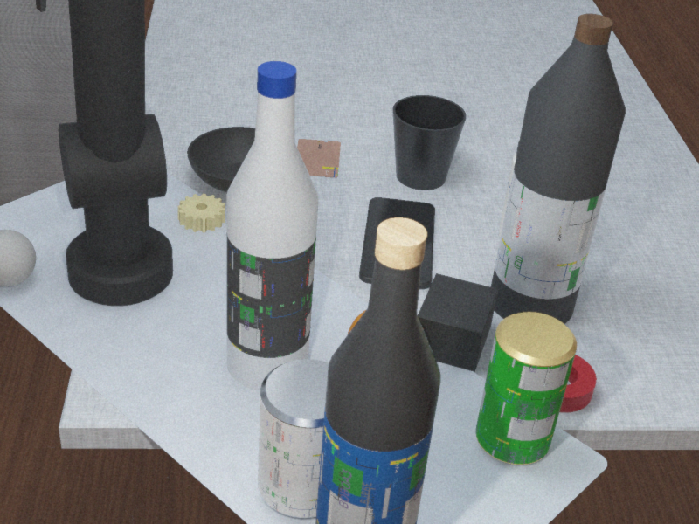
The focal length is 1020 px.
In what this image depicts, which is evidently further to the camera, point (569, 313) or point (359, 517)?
point (569, 313)

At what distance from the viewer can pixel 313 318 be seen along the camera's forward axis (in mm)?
1015

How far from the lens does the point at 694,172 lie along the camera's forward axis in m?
1.303

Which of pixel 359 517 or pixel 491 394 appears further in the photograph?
pixel 491 394

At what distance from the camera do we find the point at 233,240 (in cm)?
84.7

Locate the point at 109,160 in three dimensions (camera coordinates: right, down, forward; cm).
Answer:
(-21.7, -9.2, 92.4)

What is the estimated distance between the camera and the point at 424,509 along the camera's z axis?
0.831 m

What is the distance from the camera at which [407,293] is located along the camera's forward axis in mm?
628

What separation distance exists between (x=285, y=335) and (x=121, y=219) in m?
0.207

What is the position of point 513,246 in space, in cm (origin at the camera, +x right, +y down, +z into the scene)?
(15.8, -1.5, 98.9)

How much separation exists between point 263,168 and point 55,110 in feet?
4.527

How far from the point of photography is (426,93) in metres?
1.427

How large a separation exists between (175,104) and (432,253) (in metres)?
0.447

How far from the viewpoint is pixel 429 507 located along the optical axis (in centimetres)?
83.3

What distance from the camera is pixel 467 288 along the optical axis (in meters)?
0.992

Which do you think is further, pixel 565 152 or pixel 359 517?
pixel 565 152

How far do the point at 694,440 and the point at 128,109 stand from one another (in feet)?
1.940

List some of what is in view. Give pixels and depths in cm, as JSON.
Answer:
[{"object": "can", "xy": [524, 387], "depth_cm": 82.0}, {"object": "bottle", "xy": [270, 239], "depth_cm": 82.8}, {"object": "gear", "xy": [201, 213], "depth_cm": 111.8}]
